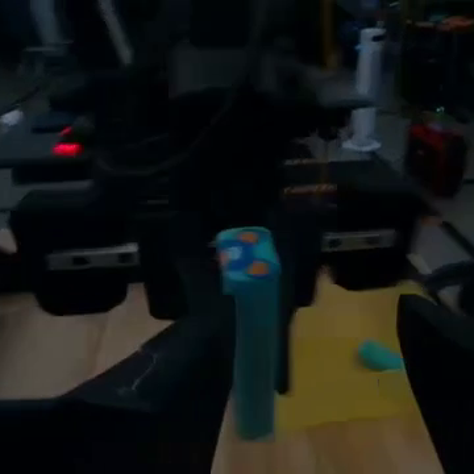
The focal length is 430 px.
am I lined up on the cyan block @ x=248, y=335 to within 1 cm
no

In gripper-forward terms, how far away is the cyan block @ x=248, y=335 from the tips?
~18 mm

